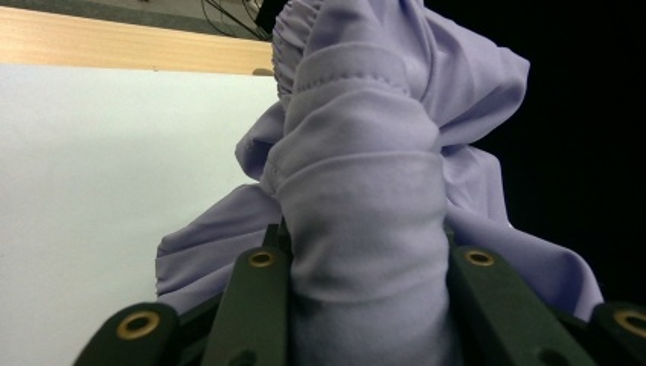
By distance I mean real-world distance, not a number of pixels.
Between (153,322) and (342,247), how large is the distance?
0.038m

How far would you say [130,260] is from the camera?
21.5 centimetres

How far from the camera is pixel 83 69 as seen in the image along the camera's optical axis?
28.7 cm

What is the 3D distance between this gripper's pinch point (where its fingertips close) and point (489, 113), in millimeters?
64

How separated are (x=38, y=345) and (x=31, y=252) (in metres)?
0.054

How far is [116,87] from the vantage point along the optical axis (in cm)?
29.3

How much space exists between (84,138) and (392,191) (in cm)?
27.1

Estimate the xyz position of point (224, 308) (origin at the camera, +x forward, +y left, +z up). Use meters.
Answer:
(0.061, 0.018, -0.023)

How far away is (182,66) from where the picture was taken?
375mm

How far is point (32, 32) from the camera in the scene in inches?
11.86

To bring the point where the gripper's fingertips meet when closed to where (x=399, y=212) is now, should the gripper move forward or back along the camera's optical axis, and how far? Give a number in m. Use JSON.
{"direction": "back", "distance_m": 0.048}

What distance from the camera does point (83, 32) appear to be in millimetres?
331

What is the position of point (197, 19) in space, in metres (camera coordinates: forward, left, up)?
(1.588, 0.608, 0.793)

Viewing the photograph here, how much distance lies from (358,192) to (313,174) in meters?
0.010

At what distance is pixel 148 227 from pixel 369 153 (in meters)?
0.217

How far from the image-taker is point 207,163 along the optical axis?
292 mm

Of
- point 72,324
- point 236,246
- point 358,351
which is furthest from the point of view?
point 72,324

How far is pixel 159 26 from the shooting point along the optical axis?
4.666 feet

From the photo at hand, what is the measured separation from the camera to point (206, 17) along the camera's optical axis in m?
1.622

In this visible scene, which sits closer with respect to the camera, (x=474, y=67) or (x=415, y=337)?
(x=415, y=337)

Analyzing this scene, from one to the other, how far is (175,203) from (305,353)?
22.1cm

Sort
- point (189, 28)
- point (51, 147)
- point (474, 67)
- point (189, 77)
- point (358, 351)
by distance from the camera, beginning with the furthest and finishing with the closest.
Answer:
point (189, 28) > point (189, 77) > point (51, 147) > point (474, 67) > point (358, 351)

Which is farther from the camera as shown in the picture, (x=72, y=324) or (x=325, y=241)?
(x=72, y=324)

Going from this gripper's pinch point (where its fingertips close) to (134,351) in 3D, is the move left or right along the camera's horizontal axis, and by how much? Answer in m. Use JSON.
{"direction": "left", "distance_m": 0.040}

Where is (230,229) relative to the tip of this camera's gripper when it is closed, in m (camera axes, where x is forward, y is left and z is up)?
(0.024, 0.048, -0.012)

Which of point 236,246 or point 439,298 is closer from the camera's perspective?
point 439,298

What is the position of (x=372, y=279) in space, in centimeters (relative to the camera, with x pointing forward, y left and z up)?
(6.2, -0.9, -1.8)
